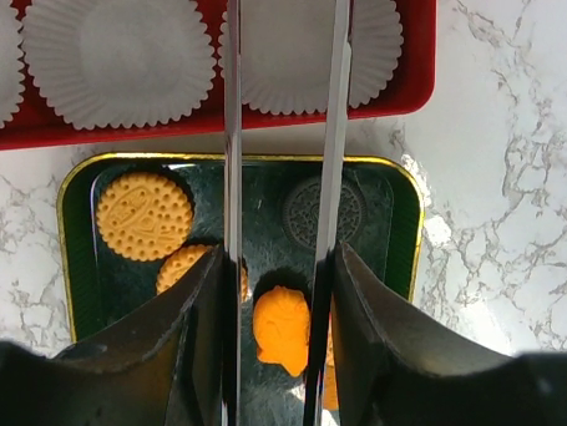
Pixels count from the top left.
**Question:** Could you estimate how far the spot at pixel (87, 294) is from the camera, in inches?
**Answer:** 10.4 inches

**Question:** Could you estimate how far the black gold-rimmed tray seen at (75, 254) is from the camera, in inches?
**Answer:** 9.8 inches

**Question:** Could you estimate how far the spot at pixel (522, 368) is from the camera, in inches?
**Answer:** 1.4 inches

**Question:** Could you estimate how far the spot at pixel (501, 345) is from the camera, in inches?
**Answer:** 12.3 inches

**Question:** Could you estimate how far the spot at pixel (156, 239) is from the camera, in inches?
**Answer:** 9.9 inches

**Question:** Could you estimate how far the spot at pixel (511, 179) is from the camera, in inches?
**Answer:** 10.7 inches

**Question:** For this image, determine the depth of the spot at pixel (264, 255). Answer in inches.
**Answer:** 10.7 inches

**Question:** need distance the black gold-rimmed tray seen at (75, 254) to the spot at pixel (156, 239)
Answer in inches.
**Answer:** 1.6 inches

